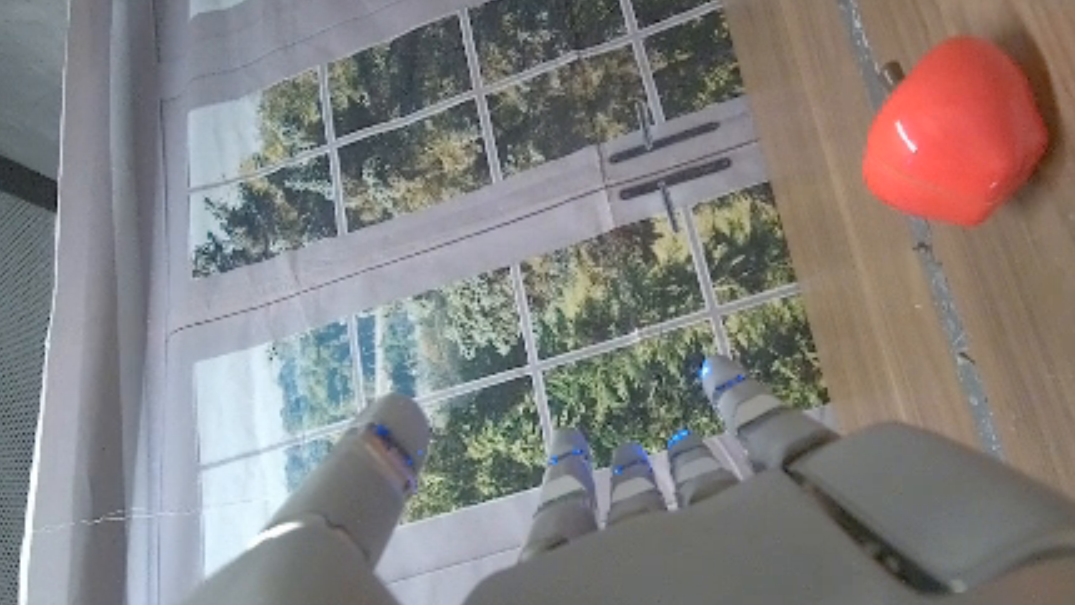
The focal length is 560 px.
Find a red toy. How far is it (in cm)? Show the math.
Location: (958, 138)
Edge pixels: (901, 84), (1010, 194)
Size in the image = √((1010 - 901)² + (194 - 84)²) = 155 px
Physical size ≈ 5.3 cm
Distance from the camera = focal length · physical size / size in the image = 560 · 5.3 / 155 = 19.1 cm
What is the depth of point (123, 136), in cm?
73.3
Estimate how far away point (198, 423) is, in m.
0.64
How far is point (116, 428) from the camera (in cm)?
64.1
